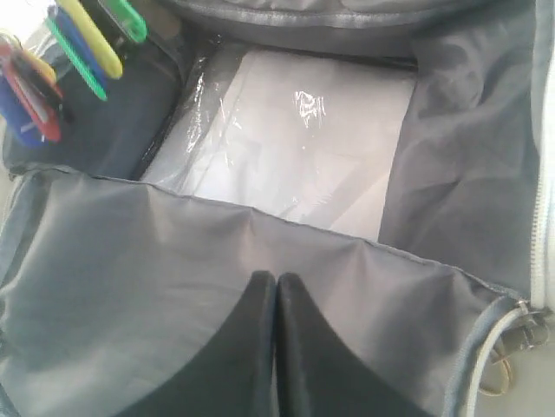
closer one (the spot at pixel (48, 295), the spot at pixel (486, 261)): The spot at pixel (486, 261).
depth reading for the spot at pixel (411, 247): 0.241 metres.
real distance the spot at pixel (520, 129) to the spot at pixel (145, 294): 0.240 metres.
